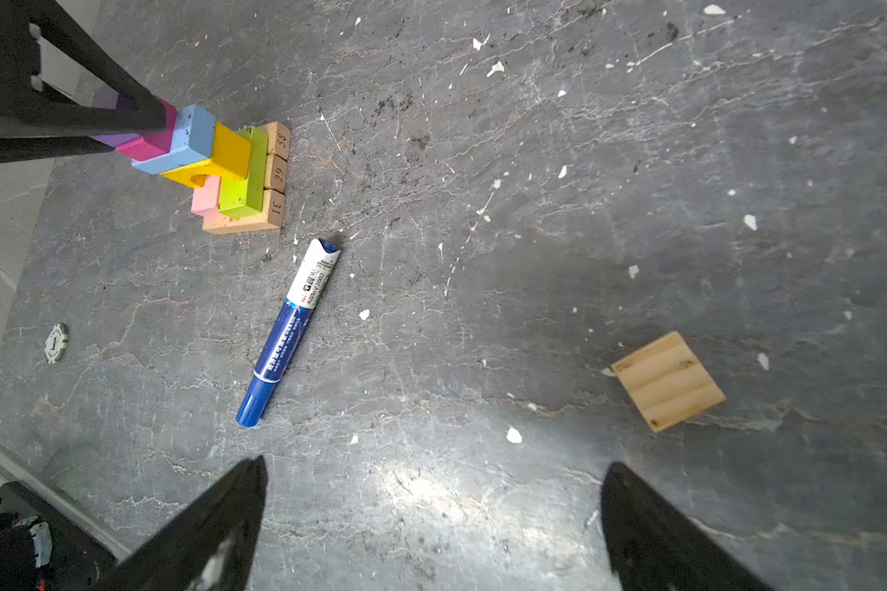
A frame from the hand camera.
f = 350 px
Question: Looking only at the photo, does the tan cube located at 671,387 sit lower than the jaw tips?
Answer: no

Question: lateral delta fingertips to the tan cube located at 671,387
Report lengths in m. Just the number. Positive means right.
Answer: 0.101

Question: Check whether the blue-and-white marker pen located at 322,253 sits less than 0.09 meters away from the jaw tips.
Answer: no

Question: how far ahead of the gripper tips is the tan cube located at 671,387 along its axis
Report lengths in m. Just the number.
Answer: 0.049

